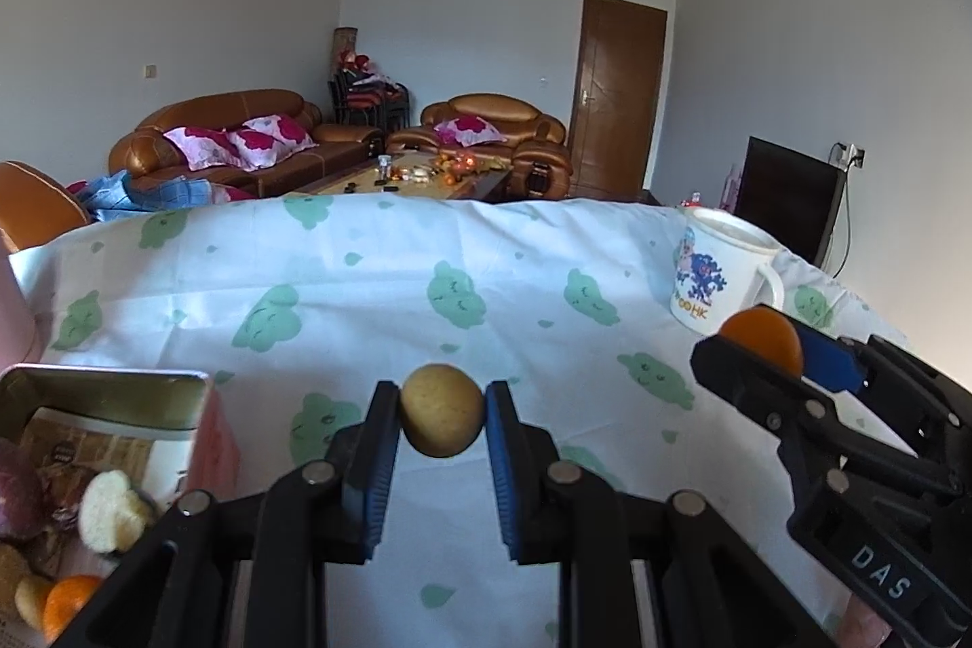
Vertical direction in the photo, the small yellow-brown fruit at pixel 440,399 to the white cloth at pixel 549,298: up.
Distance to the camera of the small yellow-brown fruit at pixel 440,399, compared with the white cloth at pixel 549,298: closer.
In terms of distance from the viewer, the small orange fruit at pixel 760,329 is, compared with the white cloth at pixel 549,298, closer.
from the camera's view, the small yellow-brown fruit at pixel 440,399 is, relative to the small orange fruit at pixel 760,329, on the left.
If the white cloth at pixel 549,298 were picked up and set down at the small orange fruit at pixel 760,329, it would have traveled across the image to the right.
